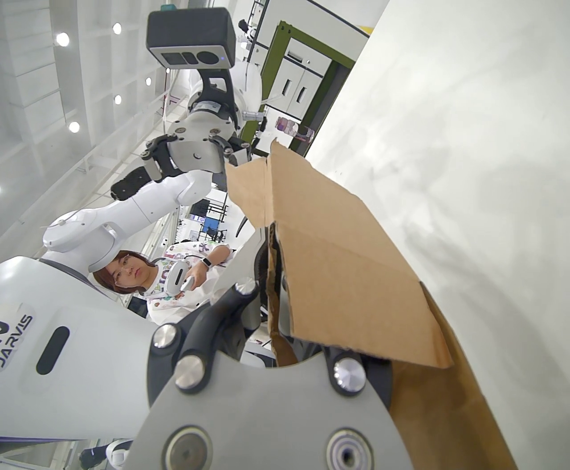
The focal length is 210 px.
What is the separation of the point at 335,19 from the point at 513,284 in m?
1.491

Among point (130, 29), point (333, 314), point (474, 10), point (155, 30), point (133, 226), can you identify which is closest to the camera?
point (333, 314)

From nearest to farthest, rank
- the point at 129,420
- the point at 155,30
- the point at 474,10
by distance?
1. the point at 155,30
2. the point at 474,10
3. the point at 129,420

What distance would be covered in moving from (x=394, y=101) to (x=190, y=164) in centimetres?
30.0

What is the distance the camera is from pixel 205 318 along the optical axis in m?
0.068

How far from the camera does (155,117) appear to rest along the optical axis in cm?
512.5

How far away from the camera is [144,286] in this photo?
0.881 m

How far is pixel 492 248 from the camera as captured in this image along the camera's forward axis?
160 mm

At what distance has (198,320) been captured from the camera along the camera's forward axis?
6.8 centimetres

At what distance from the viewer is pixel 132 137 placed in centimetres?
468.1

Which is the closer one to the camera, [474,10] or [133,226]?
[474,10]

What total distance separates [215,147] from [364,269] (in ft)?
0.614

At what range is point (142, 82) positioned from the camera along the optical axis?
14.591 feet

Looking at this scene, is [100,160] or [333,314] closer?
[333,314]

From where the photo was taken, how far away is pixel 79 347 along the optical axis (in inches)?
11.95

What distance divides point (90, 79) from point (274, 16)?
4.293 meters

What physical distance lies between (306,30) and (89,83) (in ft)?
14.528

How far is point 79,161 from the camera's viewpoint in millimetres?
3713

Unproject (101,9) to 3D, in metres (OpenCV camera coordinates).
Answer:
(-3.018, -3.513, 2.988)

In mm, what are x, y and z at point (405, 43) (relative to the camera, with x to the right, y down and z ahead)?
(186, -274, 305)

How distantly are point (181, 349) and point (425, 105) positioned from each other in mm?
337

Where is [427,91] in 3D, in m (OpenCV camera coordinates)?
(0.180, -0.165, 0.254)

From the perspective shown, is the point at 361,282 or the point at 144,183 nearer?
the point at 361,282
